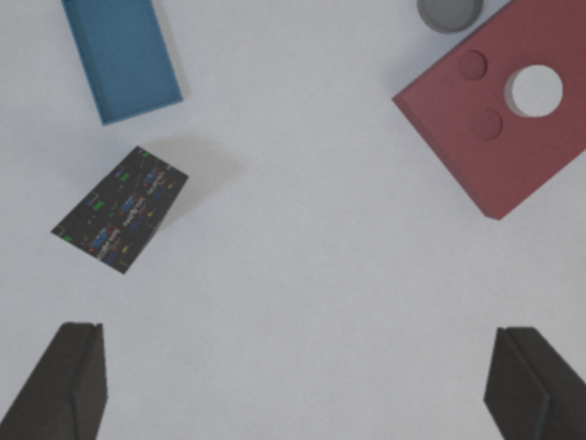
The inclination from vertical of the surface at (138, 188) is 21 degrees.
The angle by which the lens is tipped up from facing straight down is 9 degrees.
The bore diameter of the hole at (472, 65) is 25 millimetres.
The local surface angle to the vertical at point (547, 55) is 90 degrees.
